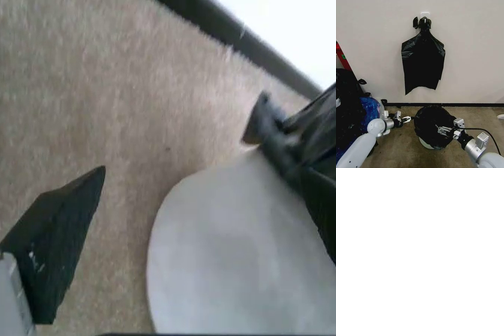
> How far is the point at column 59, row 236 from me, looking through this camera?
3.4 in
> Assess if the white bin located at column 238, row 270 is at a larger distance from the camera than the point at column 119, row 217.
nope
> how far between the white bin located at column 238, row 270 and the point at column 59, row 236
6.3 in
